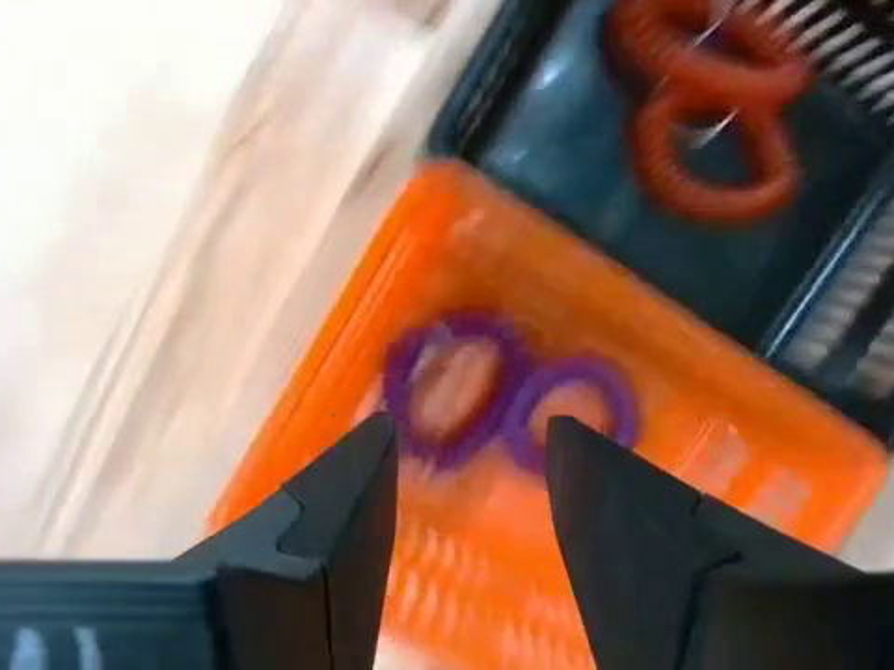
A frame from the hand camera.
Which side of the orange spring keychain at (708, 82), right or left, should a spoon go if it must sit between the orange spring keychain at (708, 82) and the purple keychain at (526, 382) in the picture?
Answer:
left
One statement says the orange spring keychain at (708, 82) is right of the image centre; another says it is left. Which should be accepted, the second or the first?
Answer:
the first
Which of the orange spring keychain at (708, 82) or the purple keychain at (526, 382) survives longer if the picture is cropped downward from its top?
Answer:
the purple keychain
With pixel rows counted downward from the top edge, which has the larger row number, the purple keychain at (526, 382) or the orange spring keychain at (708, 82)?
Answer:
the purple keychain
